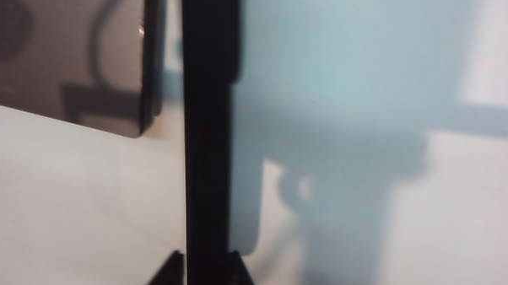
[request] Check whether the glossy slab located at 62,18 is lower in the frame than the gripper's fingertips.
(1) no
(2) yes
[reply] (1) no
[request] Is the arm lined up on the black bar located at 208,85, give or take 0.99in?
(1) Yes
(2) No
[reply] (1) Yes
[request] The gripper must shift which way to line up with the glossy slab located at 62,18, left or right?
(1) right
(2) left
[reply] (2) left
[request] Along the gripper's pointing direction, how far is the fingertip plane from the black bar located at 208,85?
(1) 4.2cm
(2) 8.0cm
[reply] (2) 8.0cm
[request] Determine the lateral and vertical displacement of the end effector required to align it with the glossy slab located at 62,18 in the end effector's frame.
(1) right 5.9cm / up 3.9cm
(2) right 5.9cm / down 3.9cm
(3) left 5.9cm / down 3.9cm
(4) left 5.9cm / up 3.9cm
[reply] (4) left 5.9cm / up 3.9cm
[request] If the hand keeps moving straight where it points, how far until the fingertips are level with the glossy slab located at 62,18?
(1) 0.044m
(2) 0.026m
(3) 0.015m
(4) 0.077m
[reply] (4) 0.077m
